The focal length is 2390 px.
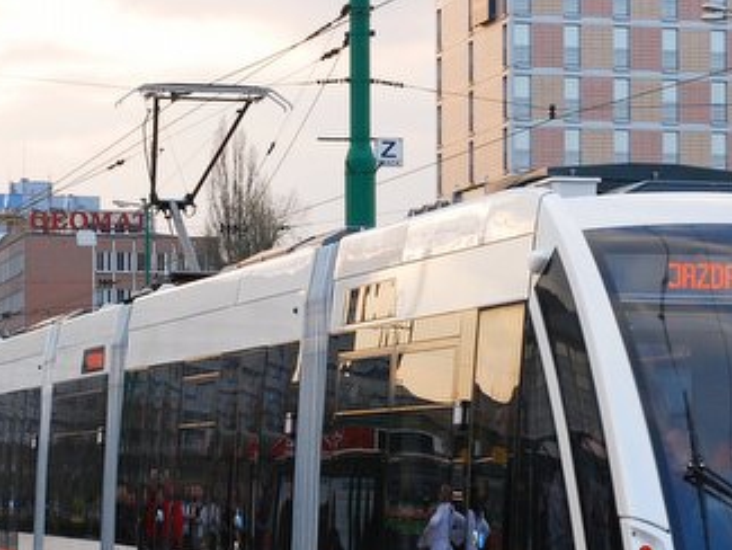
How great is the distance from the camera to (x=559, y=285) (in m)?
11.4

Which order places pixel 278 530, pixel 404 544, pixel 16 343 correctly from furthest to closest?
pixel 16 343 > pixel 278 530 > pixel 404 544

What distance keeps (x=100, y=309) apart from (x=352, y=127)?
296 cm

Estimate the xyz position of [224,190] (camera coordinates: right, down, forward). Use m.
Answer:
(-3.63, -2.16, 61.53)

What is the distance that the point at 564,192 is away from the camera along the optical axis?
11.9m

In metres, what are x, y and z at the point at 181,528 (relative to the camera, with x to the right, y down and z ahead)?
(-1.42, 1.95, 18.42)

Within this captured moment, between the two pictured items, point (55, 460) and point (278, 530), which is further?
point (55, 460)

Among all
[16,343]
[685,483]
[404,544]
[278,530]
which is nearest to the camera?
[685,483]

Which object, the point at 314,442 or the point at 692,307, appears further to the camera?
the point at 314,442

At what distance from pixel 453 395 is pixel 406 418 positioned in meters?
0.81

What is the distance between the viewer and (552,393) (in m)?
11.3

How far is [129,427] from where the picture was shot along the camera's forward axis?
2075cm

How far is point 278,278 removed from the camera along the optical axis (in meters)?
16.7

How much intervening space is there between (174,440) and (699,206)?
26.8 feet

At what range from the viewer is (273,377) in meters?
16.4

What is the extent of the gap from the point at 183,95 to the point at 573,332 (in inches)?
654

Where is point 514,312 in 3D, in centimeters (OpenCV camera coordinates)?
(74, 19, 1189)

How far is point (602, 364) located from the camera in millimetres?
10891

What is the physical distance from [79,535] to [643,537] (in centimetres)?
1233

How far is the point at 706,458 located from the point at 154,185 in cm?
1820

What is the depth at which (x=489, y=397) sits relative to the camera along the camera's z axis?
12059 mm

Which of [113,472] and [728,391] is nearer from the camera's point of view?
[728,391]

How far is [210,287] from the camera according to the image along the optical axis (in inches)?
738
